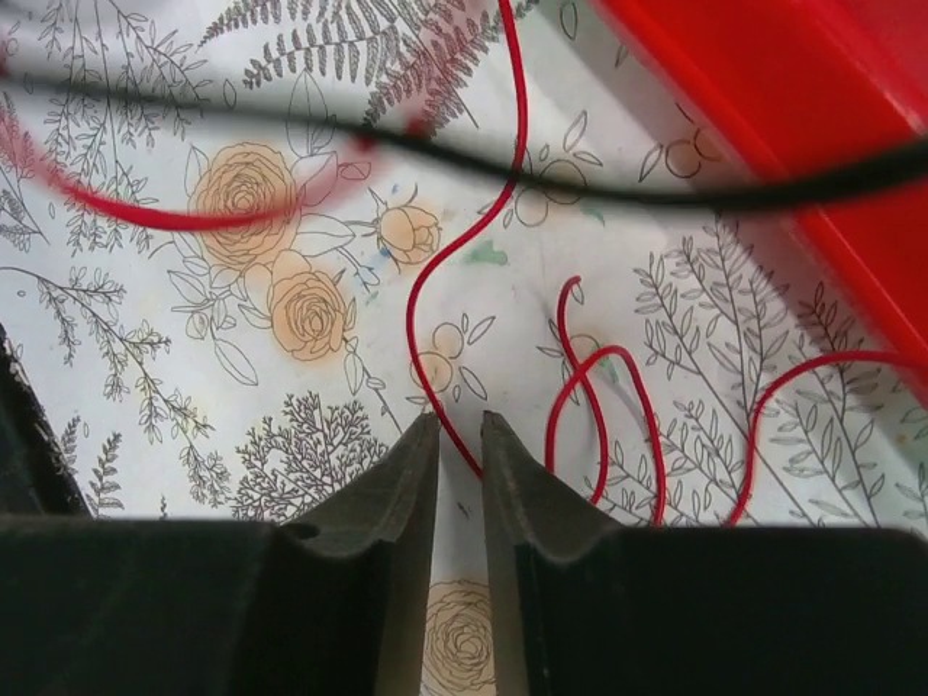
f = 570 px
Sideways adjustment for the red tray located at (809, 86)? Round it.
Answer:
right: 2 in
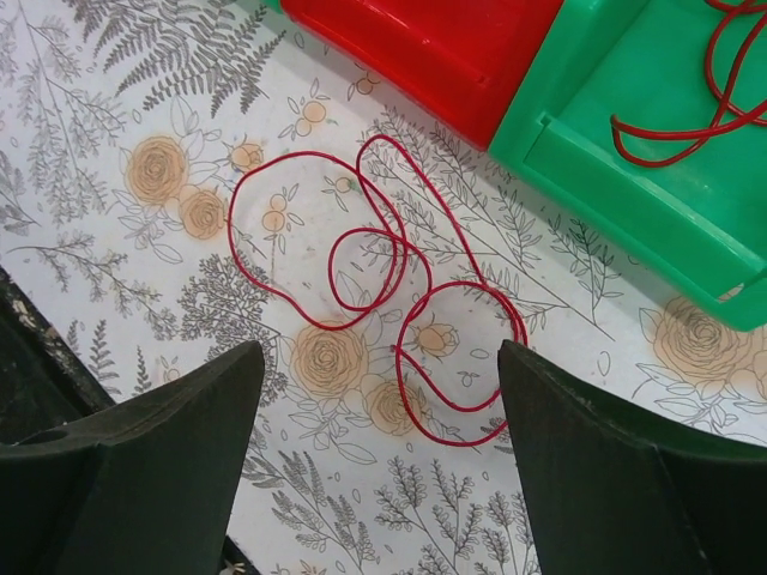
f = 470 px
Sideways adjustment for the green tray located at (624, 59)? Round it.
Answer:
right: 4 in
